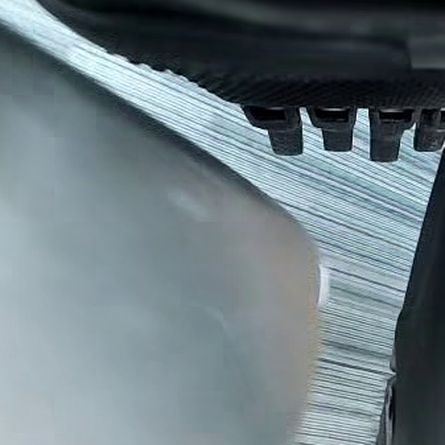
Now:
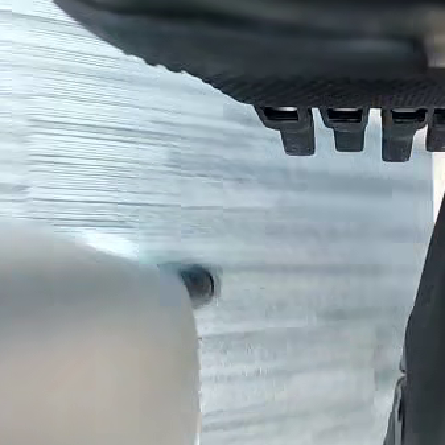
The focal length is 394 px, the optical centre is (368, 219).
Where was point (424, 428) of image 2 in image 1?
on the gripper
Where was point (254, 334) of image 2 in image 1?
hidden
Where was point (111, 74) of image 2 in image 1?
hidden
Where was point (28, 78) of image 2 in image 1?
out of view
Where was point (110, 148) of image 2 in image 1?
[160, 92]
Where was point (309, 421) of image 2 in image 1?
out of view
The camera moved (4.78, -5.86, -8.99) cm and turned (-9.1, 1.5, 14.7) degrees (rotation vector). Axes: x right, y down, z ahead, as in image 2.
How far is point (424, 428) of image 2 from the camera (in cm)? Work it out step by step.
In image 1: it moves with the camera, so can't triangulate
Depth ≈ 6.3 cm
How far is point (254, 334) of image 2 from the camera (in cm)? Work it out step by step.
In image 1: hidden, so can't triangulate
Depth ≈ 59.3 cm
